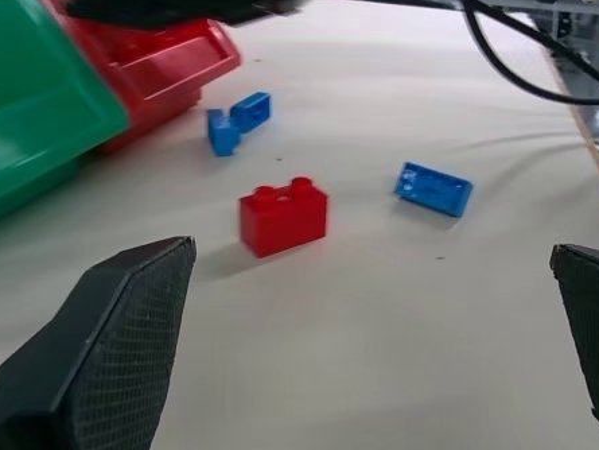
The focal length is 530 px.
- For this image, determine the depth of the red block at 286,214.
a: 0.11 metres
b: 0.21 metres
- b: 0.21 metres
- camera to the spot at 100,344 distance pls
a: 0.30 metres
b: 0.18 metres
c: 0.11 metres
d: 0.06 metres
- d: 0.06 metres
- Compute the depth of the spot at 133,70 in camera coordinates.
a: 0.03 metres
b: 0.06 metres
c: 0.12 metres
d: 0.26 metres
- d: 0.26 metres
- distance from the spot at 559,134 to the red block at 286,214?
a: 0.21 metres
b: 0.37 metres
- a: 0.21 metres
- checking depth order, the spot at 205,128 or the spot at 164,270 nearer the camera?
a: the spot at 164,270
b: the spot at 205,128
- a: the spot at 164,270
- In this photo, does the spot at 42,104 lie less than 0.3 metres from the point the shot was taken from?
a: Yes
b: No
- a: Yes
